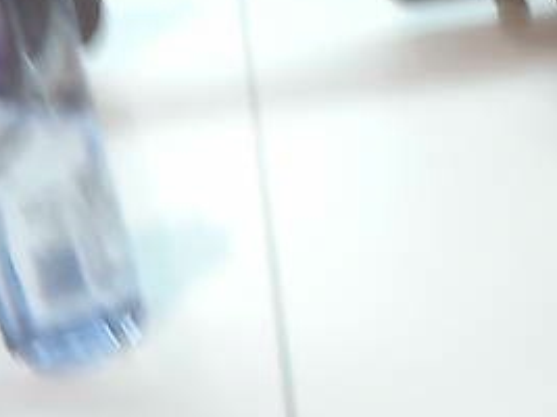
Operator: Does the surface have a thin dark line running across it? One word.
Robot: Yes
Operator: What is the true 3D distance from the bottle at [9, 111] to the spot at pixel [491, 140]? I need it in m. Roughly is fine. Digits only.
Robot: 0.29
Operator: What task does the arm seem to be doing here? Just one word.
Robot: Grasping
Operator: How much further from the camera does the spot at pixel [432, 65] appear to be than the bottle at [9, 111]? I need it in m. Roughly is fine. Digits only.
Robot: 0.30
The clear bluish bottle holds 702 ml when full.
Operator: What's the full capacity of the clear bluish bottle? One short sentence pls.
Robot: The bottle holds 702 ml when full.
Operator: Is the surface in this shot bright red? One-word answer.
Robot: No
